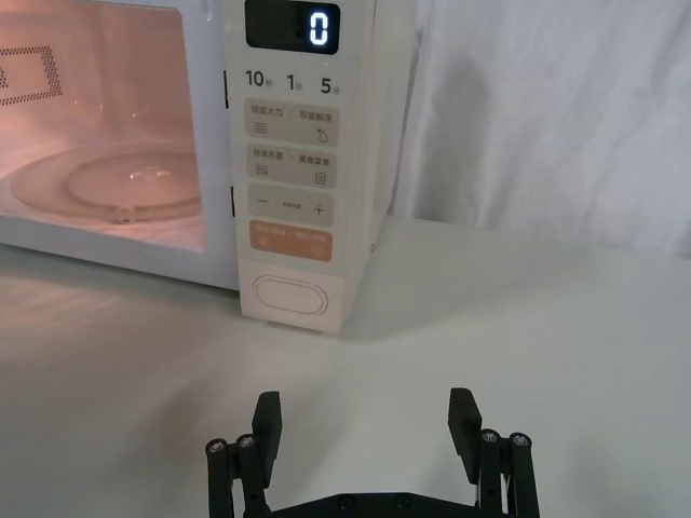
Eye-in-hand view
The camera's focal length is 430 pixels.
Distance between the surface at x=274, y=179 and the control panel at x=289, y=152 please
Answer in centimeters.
2.1 cm
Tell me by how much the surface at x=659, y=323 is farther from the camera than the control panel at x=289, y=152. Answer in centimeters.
13.2 cm
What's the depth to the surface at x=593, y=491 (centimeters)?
24.5 cm
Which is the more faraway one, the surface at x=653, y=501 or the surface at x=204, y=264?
The surface at x=204, y=264
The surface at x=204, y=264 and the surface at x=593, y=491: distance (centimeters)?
31.3 cm
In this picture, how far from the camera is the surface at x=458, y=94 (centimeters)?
54.1 cm
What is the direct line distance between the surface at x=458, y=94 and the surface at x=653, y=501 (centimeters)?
46.3 cm
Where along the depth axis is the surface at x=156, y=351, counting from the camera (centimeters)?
31.3 cm
